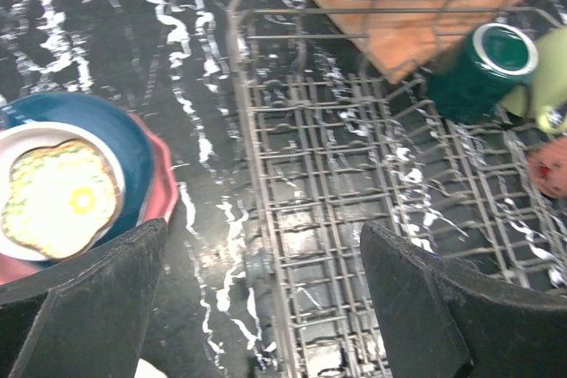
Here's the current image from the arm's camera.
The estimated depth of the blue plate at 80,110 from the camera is 33.3 centimeters.
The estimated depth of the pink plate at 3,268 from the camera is 30.3 centimeters.
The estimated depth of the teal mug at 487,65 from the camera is 36.5 centimeters.
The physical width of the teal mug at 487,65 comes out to 8.0 centimeters.
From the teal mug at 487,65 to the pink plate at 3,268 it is 50.8 centimeters.
